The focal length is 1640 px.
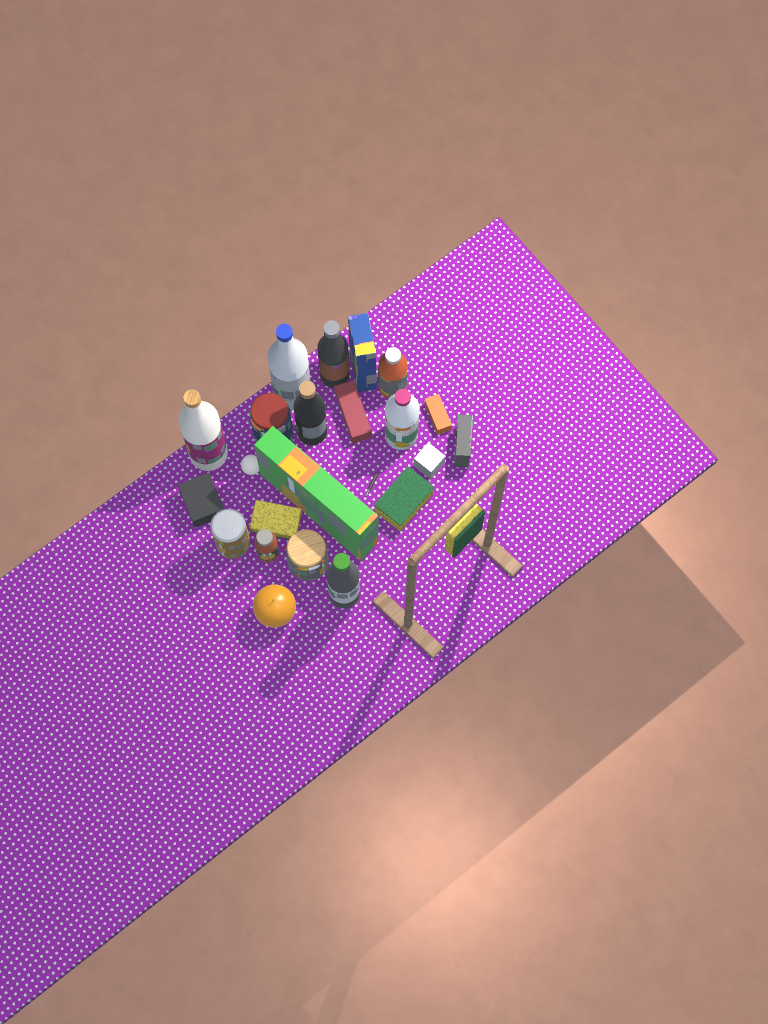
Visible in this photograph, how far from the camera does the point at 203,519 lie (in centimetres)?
317.0

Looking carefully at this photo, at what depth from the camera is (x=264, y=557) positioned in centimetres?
314.1

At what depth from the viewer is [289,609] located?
308.4 centimetres

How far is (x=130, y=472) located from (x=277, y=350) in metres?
0.975

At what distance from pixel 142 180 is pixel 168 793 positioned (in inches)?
69.67

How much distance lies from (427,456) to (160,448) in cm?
97.0

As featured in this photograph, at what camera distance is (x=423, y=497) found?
10.414 feet

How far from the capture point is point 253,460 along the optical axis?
10.489 ft

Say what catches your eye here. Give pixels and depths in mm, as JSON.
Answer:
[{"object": "block", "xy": [438, 414], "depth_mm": 3238}]

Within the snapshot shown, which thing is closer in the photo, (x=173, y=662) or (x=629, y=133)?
(x=173, y=662)

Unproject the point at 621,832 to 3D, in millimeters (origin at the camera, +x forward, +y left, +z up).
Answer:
(3670, -531, -717)

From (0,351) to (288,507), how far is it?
3.896ft

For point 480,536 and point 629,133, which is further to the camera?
point 629,133

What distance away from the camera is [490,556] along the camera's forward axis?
3171 millimetres

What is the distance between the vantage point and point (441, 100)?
13.860 feet

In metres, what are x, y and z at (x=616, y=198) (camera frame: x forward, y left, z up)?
(4.142, -0.587, 0.792)

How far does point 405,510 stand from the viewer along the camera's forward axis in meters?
3.166

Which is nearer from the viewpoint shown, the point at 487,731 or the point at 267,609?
the point at 267,609
